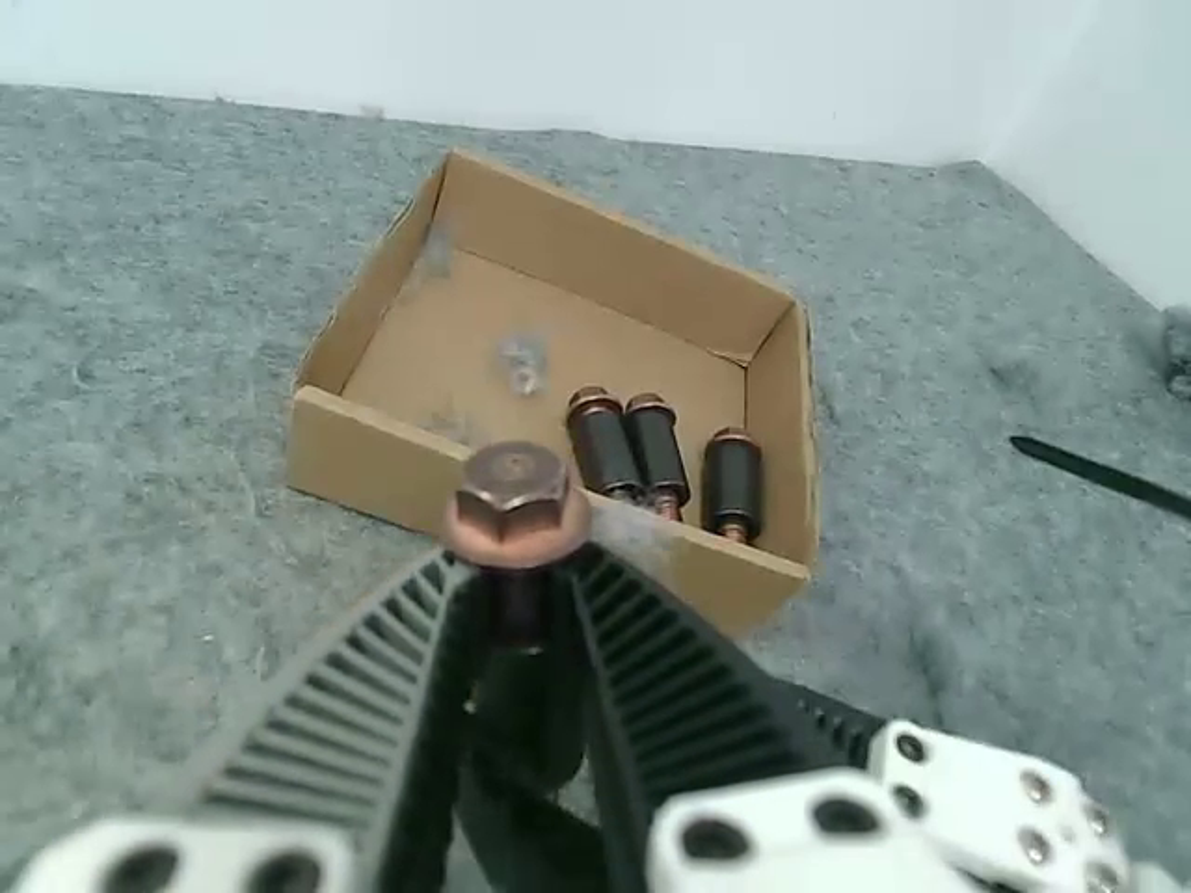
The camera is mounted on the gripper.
Output the position of the copper-coloured hex-head bolt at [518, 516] relative to the camera: x, y, z in cm, axes x forward, y left, z up.
12.1, 0.9, -1.0
